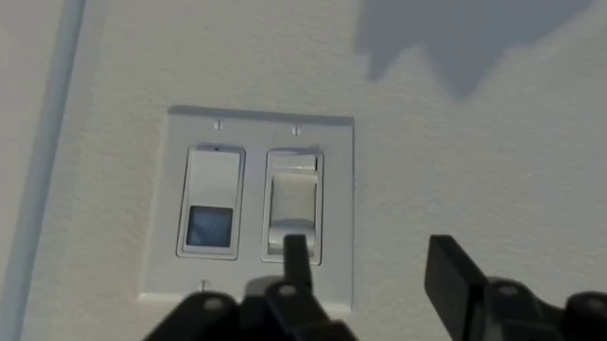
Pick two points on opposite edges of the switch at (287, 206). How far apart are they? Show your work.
Actual size ≈ 3.2 cm
Endpoints: (265, 205), (322, 208)
Size in pixels = √((322 - 265)² + (208 - 205)²) = 57 px
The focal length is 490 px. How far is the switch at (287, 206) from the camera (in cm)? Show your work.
Distance from the camera = focal length × actual size / size in pixels = 490 × 3.2 / 57 = 27.5 cm
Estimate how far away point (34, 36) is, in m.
0.291
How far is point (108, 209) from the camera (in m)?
0.273
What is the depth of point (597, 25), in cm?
33.6
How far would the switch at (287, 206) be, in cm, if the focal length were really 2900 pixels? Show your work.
Distance from the camera = focal length × actual size / size in pixels = 2900 × 3.2 / 57 = 162.8 cm
